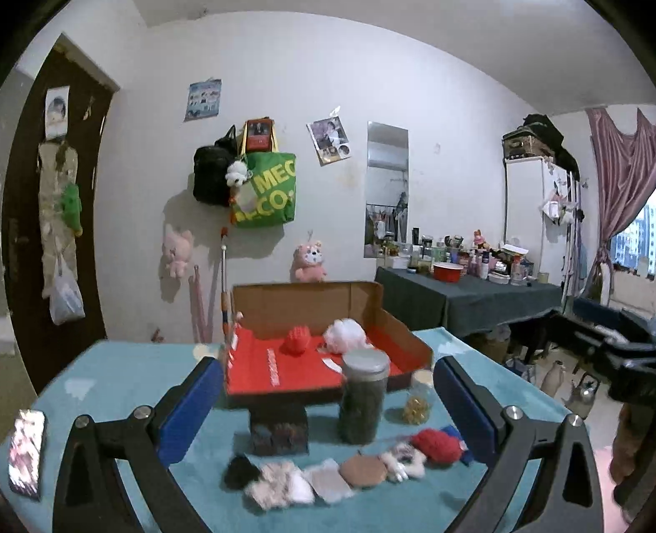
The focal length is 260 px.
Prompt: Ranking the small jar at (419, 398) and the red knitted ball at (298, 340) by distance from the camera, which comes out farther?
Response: the red knitted ball

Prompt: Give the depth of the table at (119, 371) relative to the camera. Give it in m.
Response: 0.360 meters

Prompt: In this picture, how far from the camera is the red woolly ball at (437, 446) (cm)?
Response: 23.1 centimeters

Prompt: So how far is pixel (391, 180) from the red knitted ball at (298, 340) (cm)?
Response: 130.1 centimeters

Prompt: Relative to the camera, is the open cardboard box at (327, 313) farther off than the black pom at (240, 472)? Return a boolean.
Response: true

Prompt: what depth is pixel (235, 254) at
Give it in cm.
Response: 136.2 centimeters

